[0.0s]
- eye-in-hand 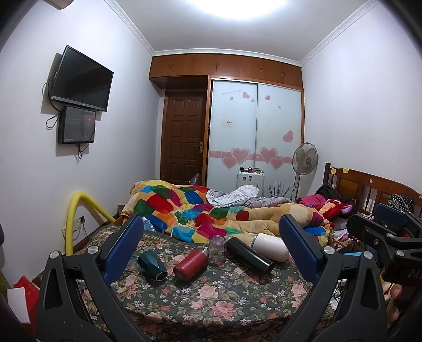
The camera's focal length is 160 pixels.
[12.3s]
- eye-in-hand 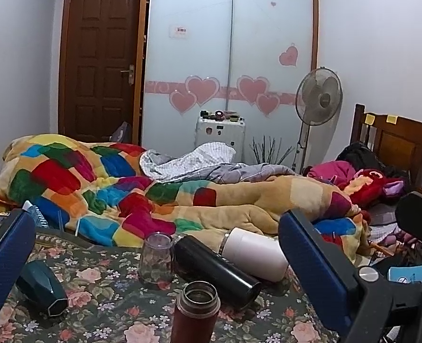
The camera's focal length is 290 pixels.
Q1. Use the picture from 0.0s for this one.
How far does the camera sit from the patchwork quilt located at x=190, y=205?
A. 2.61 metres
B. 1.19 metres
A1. B

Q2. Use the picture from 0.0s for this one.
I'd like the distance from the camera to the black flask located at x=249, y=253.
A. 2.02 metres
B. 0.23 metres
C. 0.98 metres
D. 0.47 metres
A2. D

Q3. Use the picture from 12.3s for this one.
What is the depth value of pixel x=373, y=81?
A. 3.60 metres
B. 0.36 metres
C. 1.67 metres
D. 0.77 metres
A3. C

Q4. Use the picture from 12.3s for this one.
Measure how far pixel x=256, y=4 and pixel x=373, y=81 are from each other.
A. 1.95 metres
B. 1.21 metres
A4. B

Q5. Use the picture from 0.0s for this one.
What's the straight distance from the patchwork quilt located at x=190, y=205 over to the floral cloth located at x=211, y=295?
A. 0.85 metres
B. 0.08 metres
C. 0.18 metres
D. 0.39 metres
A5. A

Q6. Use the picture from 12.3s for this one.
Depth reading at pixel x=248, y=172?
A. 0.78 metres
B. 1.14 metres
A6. B

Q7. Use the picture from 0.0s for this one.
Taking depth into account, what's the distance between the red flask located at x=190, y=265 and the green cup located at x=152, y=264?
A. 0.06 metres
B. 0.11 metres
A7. B

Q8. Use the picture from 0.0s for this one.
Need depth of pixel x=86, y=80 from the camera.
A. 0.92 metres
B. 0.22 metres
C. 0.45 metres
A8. A

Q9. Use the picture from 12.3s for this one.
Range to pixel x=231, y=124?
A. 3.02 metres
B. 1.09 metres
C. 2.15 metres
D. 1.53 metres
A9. C

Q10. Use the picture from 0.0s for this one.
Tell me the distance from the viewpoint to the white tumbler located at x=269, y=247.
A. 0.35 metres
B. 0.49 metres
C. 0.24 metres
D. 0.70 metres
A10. B

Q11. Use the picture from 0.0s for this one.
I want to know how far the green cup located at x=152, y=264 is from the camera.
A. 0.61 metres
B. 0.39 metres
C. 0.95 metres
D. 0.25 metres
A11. B

